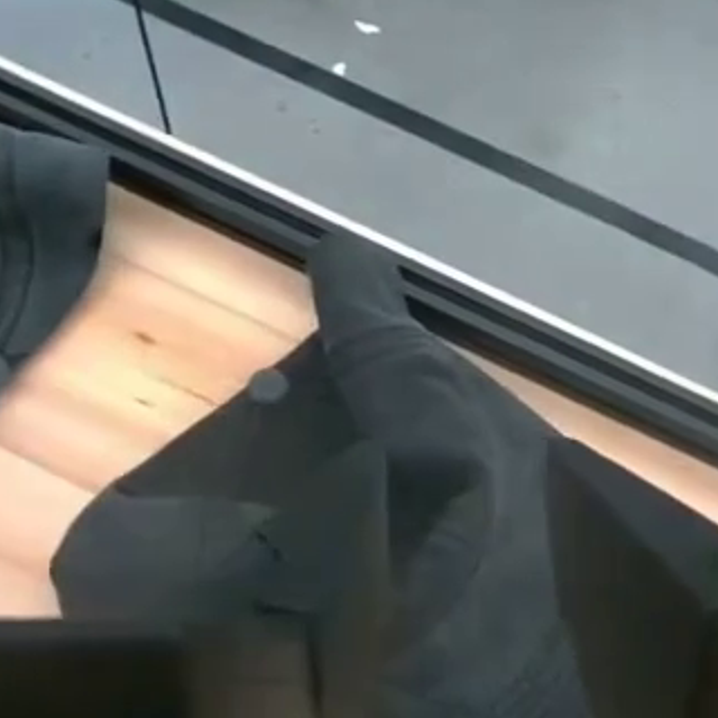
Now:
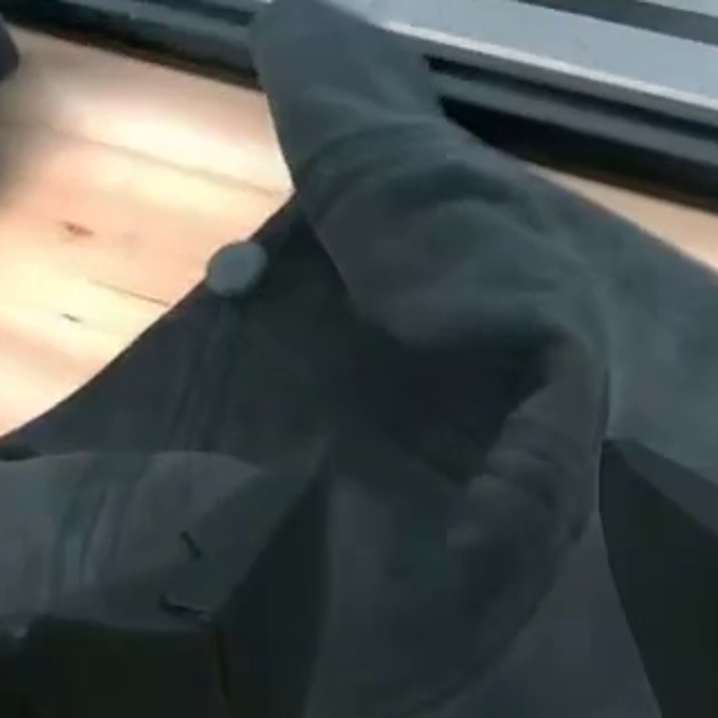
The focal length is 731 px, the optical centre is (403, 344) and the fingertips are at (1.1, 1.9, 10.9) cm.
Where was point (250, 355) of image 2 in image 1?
[277, 447]
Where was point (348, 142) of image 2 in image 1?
[370, 334]
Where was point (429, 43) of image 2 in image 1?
[404, 258]
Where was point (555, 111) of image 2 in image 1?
[472, 316]
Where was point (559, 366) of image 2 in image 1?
[478, 481]
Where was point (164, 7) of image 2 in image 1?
[219, 194]
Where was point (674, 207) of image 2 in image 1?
[527, 381]
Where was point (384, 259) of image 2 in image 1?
[383, 406]
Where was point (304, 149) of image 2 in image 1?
[343, 332]
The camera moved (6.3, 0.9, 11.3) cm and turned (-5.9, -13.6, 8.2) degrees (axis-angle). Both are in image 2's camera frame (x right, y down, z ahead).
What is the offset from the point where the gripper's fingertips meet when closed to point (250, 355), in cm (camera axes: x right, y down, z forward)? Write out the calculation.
In image 1: (277, 447)
Lens distortion: small
Corrected for the turn = (277, 447) rotated by (5.9, 13.6, -8.2) degrees = (462, 375)
Shift in x = 462 - 250 = 212 px
Pixels from centre = 462 - 403 = 59 px
Depth = (focal length * move right - pixels from centre * move ahead) / shift = (731 * 6.3 - 59 * 11.3) / 212 = (4605.3 - 666.7) / 212 = 3938.6 / 212 = 18.6 cm
Right of the camera = (x - centre x) * depth / focal length = (250 - 403) * 18.6 / 731 = -3.9 cm
Down from the camera = (y - centre y) * depth / focal length = (355 - 344) * 18.6 / 731 = 0.3 cm
Offset = (right, down, depth) - fingertips = (-3.9, 0.3, 18.6) - (1.1, 1.9, 10.9) = (-5.0, -1.6, 7.7) cm
Would closing now pinch that exact spot? no
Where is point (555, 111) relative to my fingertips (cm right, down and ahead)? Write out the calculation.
In image 1: (472, 316)
Lens distortion: small
Corrected for the turn = (472, 316) rotated by (5.9, 13.6, -8.2) degrees = (645, 213)
Shift in y = 213 - 111 = 102 px
Pixels from centre = 213 - 344 = -131 px
Depth = (focal length * move down - pixels from centre * move ahead) / shift = (731 * 0.9 - (-131) * 11.3) / 102 = (657.9 - (-1480.3)) / 102 = 2138.2 / 102 = 21.0 cm
Right of the camera = (x - centre x) * depth / focal length = (555 - 403) * 21.0 / 731 = 4.4 cm
Down from the camera = (y - centre y) * depth / focal length = (111 - 344) * 21.0 / 731 = -6.7 cm
Offset = (right, down, depth) - fingertips = (4.4, -6.7, 21.0) - (1.1, 1.9, 10.9) = (3.3, -8.6, 10.1) cm
Would closing now pinch that exact spot? no
